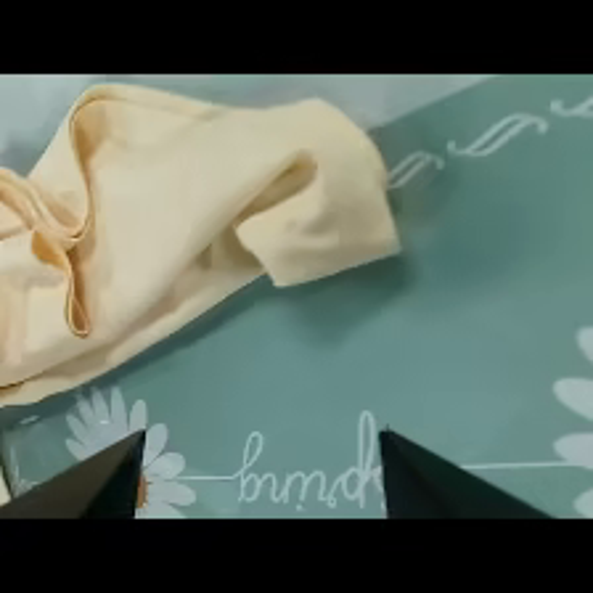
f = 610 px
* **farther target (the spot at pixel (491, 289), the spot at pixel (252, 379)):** spot at pixel (252, 379)
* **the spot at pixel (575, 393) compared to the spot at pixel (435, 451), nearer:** spot at pixel (575, 393)
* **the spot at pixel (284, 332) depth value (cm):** 28.1
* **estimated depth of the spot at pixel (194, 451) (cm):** 33.5
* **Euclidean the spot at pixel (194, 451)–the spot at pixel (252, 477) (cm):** 4.0
